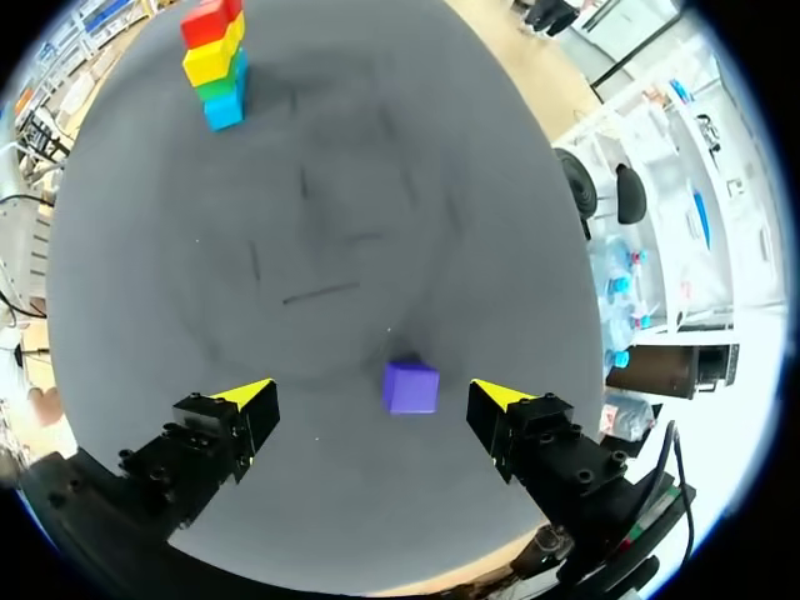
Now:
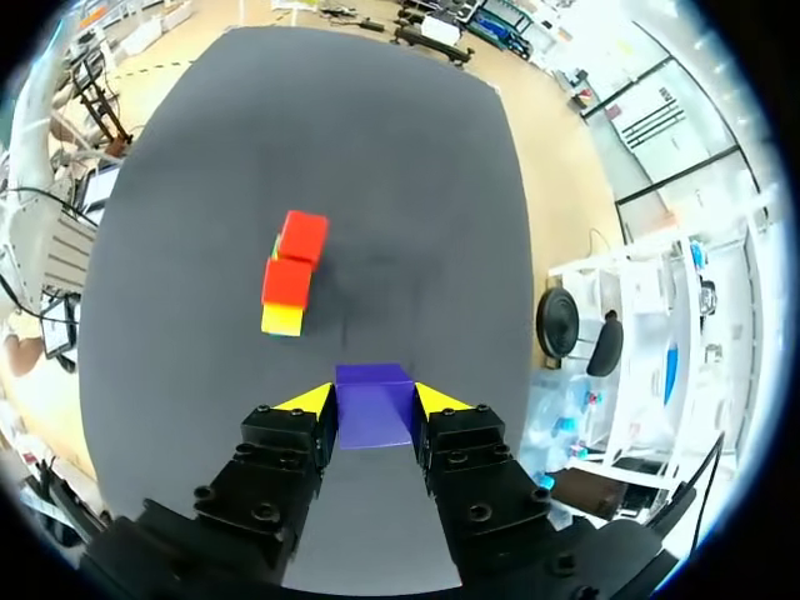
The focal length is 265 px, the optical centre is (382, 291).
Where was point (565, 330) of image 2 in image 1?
[582, 189]
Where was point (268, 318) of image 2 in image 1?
[193, 53]
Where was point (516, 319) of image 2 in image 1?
[500, 87]
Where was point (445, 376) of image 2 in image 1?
[437, 126]
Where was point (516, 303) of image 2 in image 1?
[492, 75]
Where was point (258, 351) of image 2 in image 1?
[200, 150]
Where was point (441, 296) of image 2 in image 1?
[398, 65]
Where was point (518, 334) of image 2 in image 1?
[509, 100]
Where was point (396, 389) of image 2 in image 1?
moved
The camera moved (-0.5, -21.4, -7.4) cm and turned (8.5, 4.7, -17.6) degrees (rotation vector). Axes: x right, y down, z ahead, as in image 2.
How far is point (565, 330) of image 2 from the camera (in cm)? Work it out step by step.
Same point in image 1: (582, 189)
Lens distortion: too large to triangulate
Depth ≈ 94.9 cm
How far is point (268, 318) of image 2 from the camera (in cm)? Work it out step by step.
Same point in image 1: (193, 53)
Lens distortion: too large to triangulate
Depth ≈ 18.2 cm
